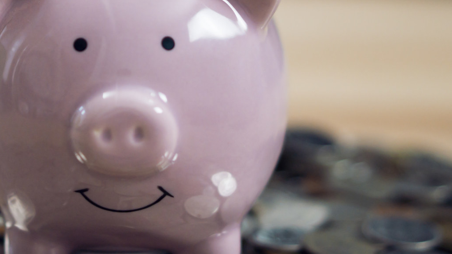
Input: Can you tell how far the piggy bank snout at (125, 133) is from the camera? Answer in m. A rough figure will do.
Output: about 0.23m
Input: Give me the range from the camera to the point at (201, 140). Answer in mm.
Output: about 238mm
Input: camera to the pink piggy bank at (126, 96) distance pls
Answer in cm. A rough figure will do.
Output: about 23cm
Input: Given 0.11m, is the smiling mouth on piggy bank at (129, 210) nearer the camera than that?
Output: no
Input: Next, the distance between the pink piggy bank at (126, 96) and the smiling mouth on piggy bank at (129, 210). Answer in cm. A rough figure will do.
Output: about 3cm
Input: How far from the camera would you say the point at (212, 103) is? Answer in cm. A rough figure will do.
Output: about 24cm
